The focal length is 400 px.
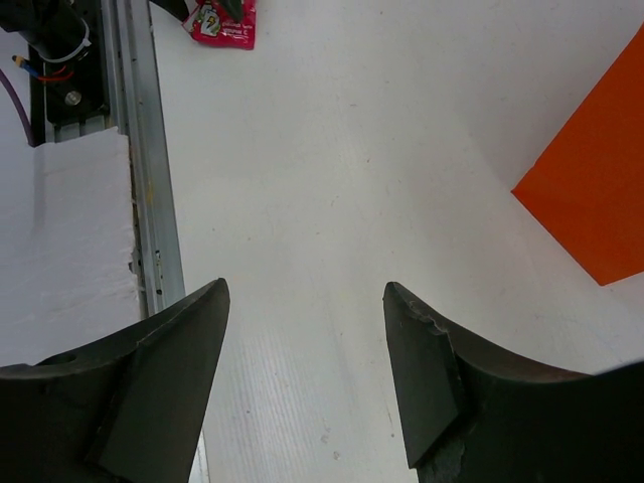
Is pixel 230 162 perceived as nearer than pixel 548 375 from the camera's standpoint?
No

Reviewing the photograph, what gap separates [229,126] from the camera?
0.42 meters

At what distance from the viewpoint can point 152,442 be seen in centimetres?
8.5

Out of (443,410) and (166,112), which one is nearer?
(443,410)

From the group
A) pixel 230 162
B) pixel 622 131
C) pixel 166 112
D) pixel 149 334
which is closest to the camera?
pixel 149 334

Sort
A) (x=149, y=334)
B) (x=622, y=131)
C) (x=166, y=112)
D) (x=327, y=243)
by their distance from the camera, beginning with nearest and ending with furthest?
(x=149, y=334) → (x=622, y=131) → (x=327, y=243) → (x=166, y=112)

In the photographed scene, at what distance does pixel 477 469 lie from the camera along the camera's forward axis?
2.70 inches

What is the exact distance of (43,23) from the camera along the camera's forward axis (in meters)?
0.41

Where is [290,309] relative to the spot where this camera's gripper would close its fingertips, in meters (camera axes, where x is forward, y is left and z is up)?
(0.205, 0.022, -0.039)

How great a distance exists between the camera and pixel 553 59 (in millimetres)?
403

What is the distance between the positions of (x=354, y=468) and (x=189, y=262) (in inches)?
9.16

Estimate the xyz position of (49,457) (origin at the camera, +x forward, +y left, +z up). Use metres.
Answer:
(0.058, 0.041, -0.031)

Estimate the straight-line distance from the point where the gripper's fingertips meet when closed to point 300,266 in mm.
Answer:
217

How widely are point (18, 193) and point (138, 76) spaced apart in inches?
7.37

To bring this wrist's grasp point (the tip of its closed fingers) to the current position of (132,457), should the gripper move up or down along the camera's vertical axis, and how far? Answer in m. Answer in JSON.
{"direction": "down", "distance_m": 0.025}

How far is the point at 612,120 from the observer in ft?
0.78

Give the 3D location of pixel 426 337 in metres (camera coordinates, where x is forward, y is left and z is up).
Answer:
(0.093, -0.024, -0.021)

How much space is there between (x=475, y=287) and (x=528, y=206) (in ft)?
0.29

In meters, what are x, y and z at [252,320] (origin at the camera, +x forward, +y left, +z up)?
(0.355, 0.063, -0.066)

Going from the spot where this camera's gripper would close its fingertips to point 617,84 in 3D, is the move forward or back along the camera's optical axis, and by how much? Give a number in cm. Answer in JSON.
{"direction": "forward", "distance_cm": 7.1}

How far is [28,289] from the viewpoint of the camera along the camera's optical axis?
15.29 inches

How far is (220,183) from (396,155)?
0.18 meters

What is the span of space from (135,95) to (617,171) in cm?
47.3

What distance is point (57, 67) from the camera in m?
0.46

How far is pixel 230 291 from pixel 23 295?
21.4cm

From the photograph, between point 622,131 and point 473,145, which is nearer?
point 622,131

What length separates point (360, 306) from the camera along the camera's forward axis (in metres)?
0.35
